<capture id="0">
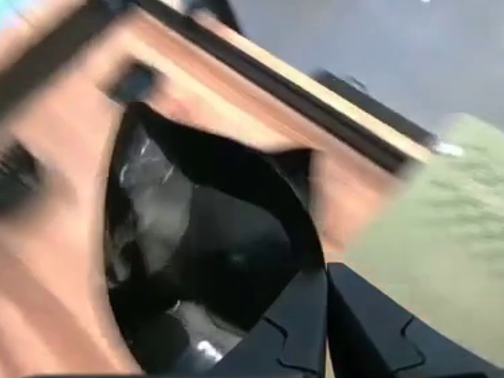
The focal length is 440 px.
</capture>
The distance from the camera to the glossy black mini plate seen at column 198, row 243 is 14.1 cm.
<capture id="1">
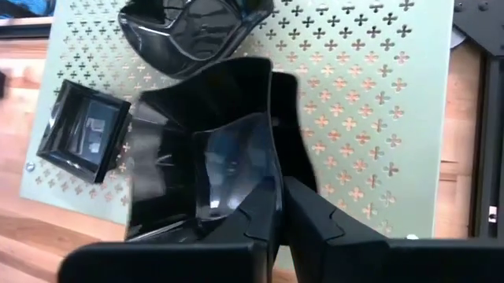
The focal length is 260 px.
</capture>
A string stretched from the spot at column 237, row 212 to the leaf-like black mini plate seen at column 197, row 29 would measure 15.1 cm.
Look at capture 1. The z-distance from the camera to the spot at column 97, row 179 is 17.9 cm.
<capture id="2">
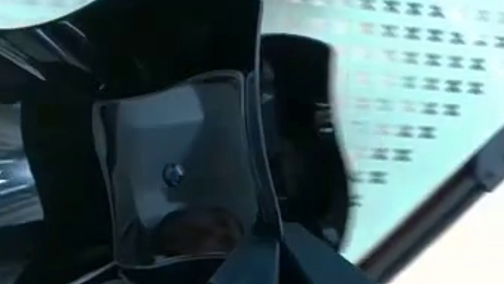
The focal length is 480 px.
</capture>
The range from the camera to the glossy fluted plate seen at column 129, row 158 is 13.1 cm.
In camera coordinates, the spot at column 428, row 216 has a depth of 38.0 cm.
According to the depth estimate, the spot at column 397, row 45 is 22.8 cm from the camera.
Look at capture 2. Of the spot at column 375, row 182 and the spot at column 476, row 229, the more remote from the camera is the spot at column 476, row 229.
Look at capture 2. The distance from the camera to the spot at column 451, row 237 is 38.3 cm.
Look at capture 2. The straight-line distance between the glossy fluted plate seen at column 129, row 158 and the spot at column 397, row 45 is 14.8 cm.
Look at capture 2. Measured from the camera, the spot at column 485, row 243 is 38.9 cm away.
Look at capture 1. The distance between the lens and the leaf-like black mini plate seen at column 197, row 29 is 17.9 cm.
